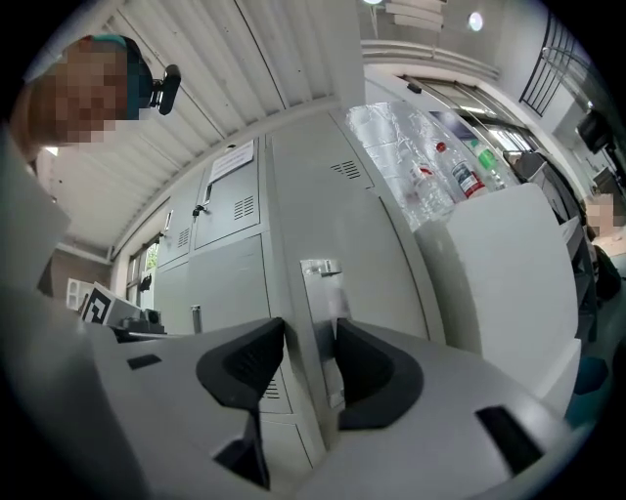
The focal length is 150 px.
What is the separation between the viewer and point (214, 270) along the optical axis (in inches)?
14.20

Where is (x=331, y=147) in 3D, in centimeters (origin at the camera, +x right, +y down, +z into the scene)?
(5.5, -29.2, 38.9)

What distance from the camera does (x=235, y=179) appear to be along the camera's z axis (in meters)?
0.460

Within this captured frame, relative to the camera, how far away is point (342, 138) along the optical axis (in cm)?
39.2

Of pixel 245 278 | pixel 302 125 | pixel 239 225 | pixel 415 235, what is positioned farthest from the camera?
pixel 302 125

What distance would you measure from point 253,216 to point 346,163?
0.288 metres

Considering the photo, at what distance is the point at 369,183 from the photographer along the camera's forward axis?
0.328 m

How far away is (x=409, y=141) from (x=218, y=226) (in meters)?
0.641

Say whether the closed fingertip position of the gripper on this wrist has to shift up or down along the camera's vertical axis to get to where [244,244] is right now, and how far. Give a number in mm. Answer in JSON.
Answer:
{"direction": "up", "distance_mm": 58}

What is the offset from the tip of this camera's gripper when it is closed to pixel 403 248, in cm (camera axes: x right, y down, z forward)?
(17.8, -4.9, 14.7)

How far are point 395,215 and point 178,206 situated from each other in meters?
0.851

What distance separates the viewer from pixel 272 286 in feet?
1.013

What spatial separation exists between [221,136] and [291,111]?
0.827 m

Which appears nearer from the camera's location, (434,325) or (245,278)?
(434,325)

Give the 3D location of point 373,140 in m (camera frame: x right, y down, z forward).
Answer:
(0.181, -0.319, 0.368)

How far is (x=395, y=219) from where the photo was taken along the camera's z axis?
0.278 m

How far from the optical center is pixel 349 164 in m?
0.356

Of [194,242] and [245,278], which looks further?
[194,242]

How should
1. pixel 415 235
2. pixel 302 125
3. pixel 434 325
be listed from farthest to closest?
1. pixel 302 125
2. pixel 415 235
3. pixel 434 325

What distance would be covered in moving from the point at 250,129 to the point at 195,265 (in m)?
1.457

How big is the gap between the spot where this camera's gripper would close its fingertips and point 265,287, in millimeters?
230

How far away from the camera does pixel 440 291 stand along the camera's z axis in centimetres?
22.1

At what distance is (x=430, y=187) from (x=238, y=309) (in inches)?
21.74

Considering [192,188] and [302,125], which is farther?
[192,188]

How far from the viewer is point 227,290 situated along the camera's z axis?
0.332m

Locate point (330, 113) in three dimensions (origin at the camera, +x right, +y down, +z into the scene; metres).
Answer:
(0.067, -0.508, 0.450)

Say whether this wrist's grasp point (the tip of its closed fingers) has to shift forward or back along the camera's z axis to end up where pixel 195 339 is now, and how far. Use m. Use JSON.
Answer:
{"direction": "back", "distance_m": 0.052}
